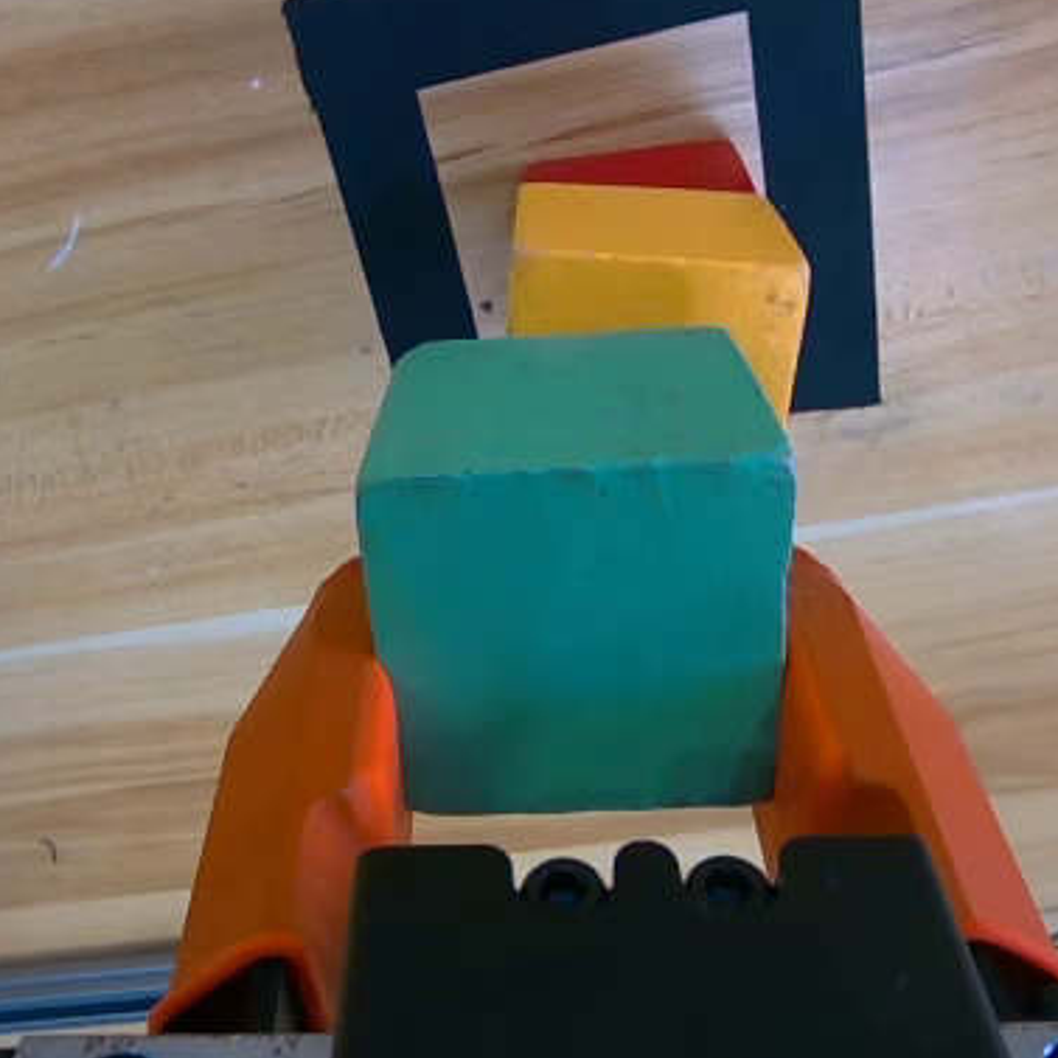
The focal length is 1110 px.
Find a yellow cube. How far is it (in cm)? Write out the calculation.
Location: (607, 259)
Edge pixels: (513, 261), (803, 312)
Span in pixels = √((803 - 513)² + (312 - 261)²) = 294 px
Real span ≈ 3.9 cm
Distance from the camera = focal length · real span / span in pixels = 1110 · 3.9 / 294 = 14.7 cm
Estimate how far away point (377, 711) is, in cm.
10.7
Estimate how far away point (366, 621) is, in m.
0.12
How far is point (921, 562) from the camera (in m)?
0.26
